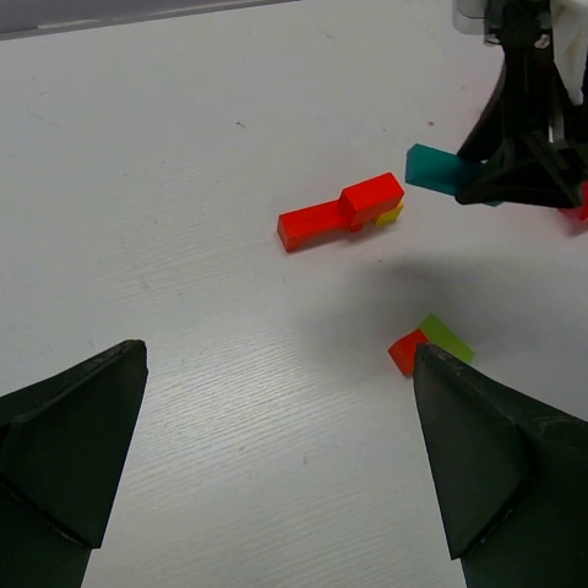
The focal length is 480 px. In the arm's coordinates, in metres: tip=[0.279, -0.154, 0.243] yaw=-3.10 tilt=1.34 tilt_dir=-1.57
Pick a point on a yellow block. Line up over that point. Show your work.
Yellow block: pixel (392, 214)
Going straight down, the gripper lands at: (240, 457)
Error right in the image ≈ 0.128 m
Error up in the image ≈ 0.217 m
Image right, in the arm's axes = (cos(yaw), sin(yaw)) = (cos(-3.10), sin(-3.10)) = (-0.999, -0.042)
Image up, in the arm's axes = (-sin(yaw), cos(yaw)) = (0.042, -0.999)
Move = error right * image right + error up * image up = 0.128 * (-0.999, -0.042) + 0.217 * (0.042, -0.999) = (-0.119, -0.222) m
Goal = tip + move = (0.279, -0.154) + (-0.119, -0.222) = (0.160, -0.376) m
Distance to move = sqrt((-0.119)^2 + (-0.222)^2) = 0.252 m
Lined up already (within 0.02 m)? 0.252 >= 0.02, so no
